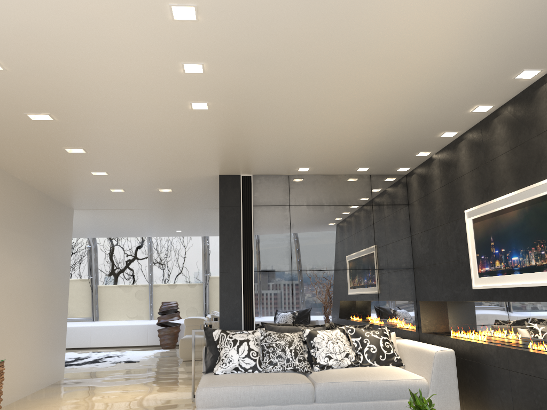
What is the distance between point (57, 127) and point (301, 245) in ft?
10.8

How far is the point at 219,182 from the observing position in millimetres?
6393

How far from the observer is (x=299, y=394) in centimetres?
462

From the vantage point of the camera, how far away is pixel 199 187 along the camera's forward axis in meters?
7.07

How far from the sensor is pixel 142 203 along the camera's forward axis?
8162 millimetres

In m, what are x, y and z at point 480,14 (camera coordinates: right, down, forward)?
(1.26, -1.16, 2.87)

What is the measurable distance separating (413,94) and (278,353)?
9.94 ft

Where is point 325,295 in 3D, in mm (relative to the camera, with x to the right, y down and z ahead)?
(676, 1188, 6214)

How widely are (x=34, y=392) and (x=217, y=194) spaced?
12.8ft

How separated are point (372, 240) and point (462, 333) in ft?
5.38

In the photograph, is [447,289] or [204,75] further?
[447,289]

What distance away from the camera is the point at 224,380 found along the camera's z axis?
4.73 metres

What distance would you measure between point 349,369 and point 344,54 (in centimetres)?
345

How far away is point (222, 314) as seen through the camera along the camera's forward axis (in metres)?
6.06

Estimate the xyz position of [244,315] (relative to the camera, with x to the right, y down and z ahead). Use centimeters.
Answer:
(-37, 142, 609)

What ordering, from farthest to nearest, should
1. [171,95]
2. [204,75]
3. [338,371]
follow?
[338,371] > [171,95] > [204,75]

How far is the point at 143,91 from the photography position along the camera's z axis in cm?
381

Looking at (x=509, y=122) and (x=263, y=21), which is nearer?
(x=263, y=21)

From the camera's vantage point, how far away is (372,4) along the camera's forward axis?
2753 millimetres

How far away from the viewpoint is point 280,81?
146 inches

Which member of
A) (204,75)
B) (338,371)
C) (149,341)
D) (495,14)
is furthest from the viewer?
(149,341)

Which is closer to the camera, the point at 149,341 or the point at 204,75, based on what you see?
the point at 204,75

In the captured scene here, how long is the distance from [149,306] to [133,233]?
9.13ft
